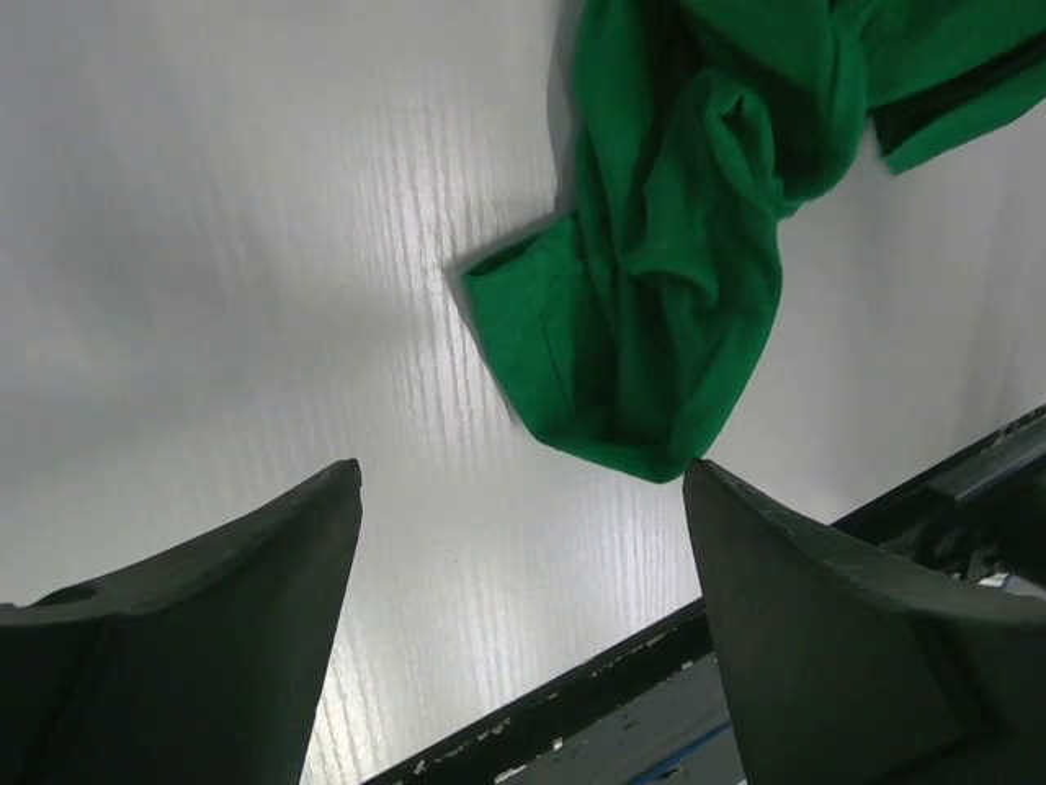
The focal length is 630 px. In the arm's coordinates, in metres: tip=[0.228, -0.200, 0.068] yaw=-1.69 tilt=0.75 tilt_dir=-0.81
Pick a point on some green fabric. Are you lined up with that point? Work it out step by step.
Green fabric: at (623, 319)
Where the gripper would land if lowered straight down: (430, 403)
Gap right in the image: about 0.062 m
Gap up in the image: about 0.022 m
Image right, in the arm's axes = (cos(yaw), sin(yaw)) = (cos(-1.69), sin(-1.69)) = (-0.119, -0.993)
Image up, in the arm's axes = (-sin(yaw), cos(yaw)) = (0.993, -0.119)
Move = gap right * image right + gap up * image up = 0.062 * (-0.119, -0.993) + 0.022 * (0.993, -0.119) = (0.014, -0.064) m
Target = tip + move = (0.228, -0.200) + (0.014, -0.064) = (0.242, -0.264) m
Length of the move = sqrt(0.014^2 + (-0.064)^2) = 0.066 m
Lined up (within 0.02 m)? 0.066 >= 0.02, so no
